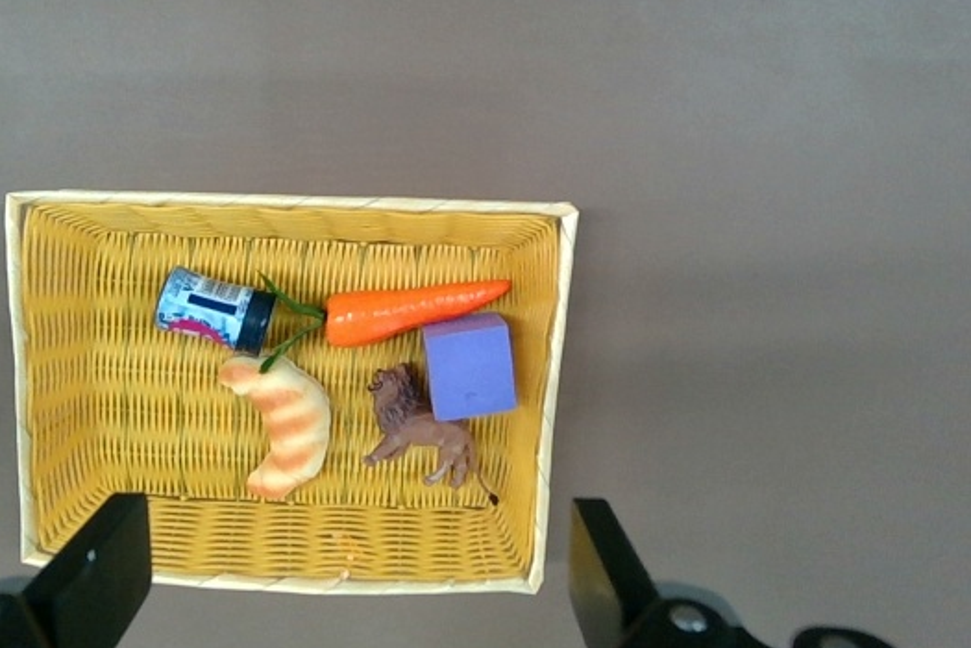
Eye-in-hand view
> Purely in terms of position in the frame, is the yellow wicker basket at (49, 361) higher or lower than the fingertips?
higher
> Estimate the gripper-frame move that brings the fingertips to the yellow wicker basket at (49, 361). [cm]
25.5 left; 6.2 down; 35.8 forward
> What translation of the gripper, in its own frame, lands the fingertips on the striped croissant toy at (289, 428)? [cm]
8.0 left; 11.4 down; 36.0 forward
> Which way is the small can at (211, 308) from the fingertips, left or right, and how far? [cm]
13.1 left
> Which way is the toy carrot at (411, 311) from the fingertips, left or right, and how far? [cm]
1.2 right
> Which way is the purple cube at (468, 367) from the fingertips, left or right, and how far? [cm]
5.2 right
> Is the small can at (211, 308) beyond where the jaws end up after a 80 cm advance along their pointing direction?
no
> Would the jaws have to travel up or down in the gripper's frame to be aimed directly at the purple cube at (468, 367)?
down
